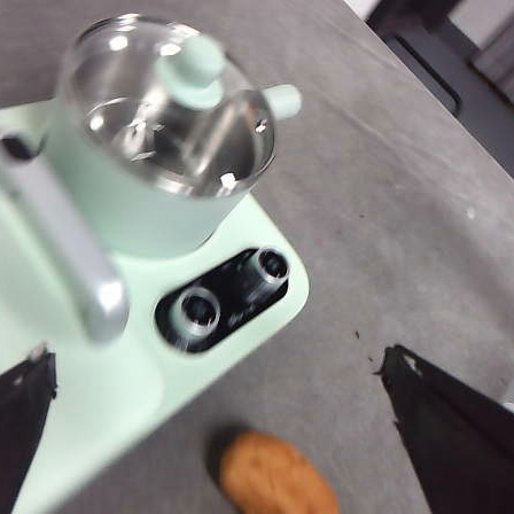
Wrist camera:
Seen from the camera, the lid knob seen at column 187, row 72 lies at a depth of 33.5 centimeters.
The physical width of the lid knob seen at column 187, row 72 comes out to 4.5 centimeters.
